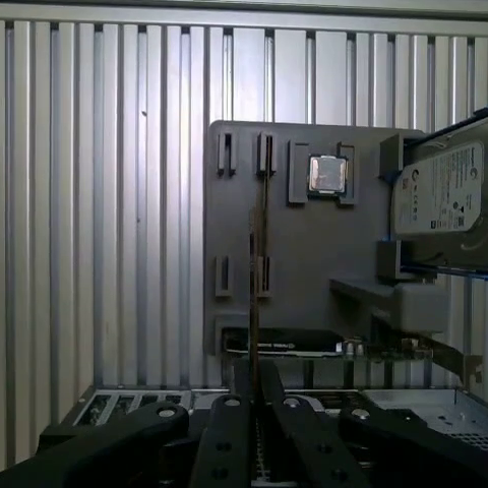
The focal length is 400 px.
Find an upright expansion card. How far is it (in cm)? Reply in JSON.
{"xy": [305, 349], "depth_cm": 29.9}
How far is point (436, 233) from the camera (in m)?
0.300
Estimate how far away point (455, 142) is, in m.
0.280
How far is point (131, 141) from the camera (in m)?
0.366
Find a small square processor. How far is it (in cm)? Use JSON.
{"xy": [327, 176], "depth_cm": 35.8}
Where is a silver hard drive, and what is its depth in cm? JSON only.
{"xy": [458, 194], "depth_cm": 27.7}
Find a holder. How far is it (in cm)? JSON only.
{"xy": [305, 264], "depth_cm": 37.0}
